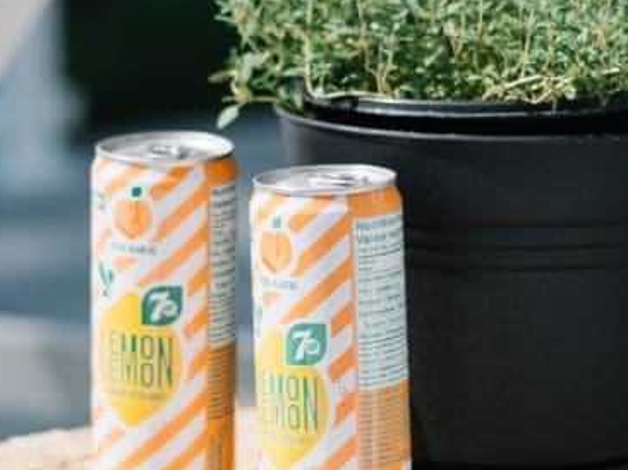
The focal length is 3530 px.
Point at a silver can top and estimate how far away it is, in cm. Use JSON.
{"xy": [325, 179], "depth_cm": 129.5}
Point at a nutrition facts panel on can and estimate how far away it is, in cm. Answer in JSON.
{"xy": [381, 301], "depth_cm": 128.1}
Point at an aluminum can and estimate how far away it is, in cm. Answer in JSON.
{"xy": [330, 383], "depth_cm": 127.7}
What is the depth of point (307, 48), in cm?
135.7
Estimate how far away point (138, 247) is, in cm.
134.1
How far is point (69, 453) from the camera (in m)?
1.506
